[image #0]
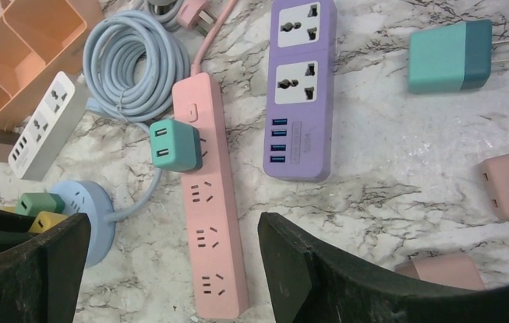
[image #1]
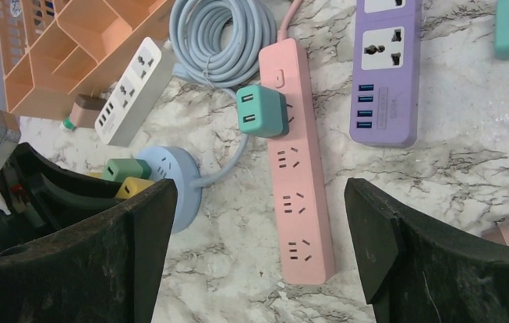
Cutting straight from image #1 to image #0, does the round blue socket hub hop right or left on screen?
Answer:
left
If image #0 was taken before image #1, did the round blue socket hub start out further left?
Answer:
yes
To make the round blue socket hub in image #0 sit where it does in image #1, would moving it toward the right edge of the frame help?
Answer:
yes
